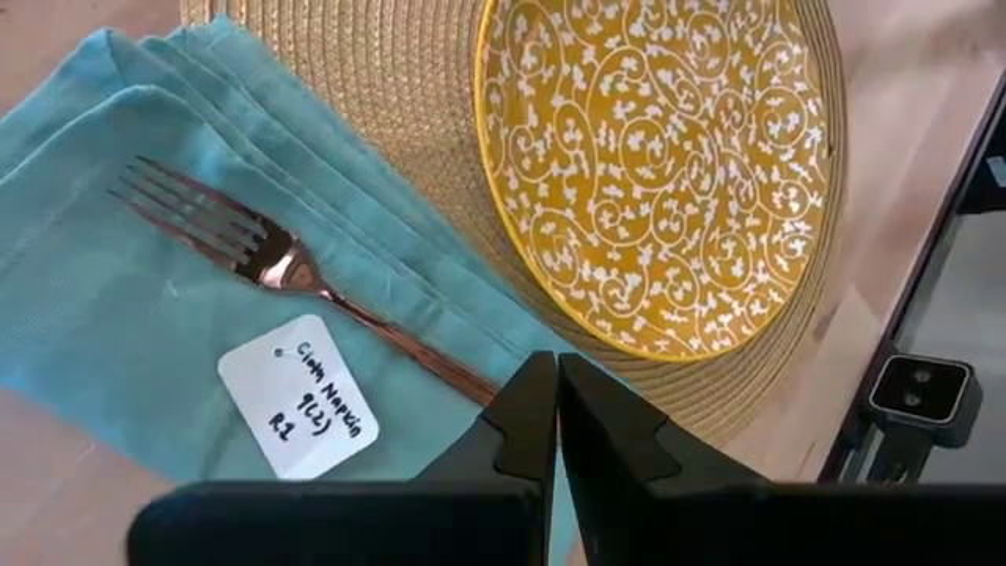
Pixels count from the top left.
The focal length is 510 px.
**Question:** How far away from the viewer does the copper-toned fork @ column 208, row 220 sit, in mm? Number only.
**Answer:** 162

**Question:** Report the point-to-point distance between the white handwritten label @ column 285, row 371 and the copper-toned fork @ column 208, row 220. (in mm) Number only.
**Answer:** 55

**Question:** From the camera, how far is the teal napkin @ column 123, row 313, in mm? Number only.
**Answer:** 151

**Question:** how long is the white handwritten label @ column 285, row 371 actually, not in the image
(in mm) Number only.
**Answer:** 51

